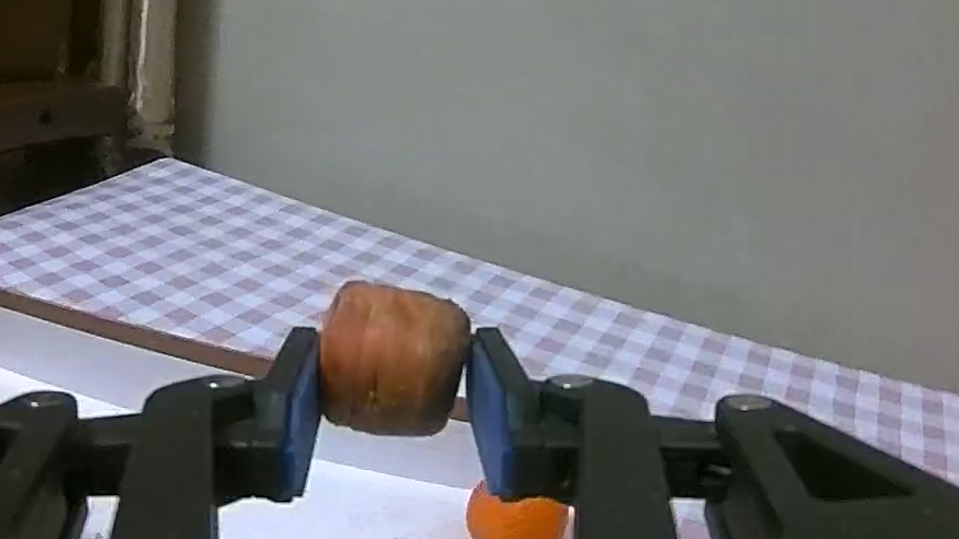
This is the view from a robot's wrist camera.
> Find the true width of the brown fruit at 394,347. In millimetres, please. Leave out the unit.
24
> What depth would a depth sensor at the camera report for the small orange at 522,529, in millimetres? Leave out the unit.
274
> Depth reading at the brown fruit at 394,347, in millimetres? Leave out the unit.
131
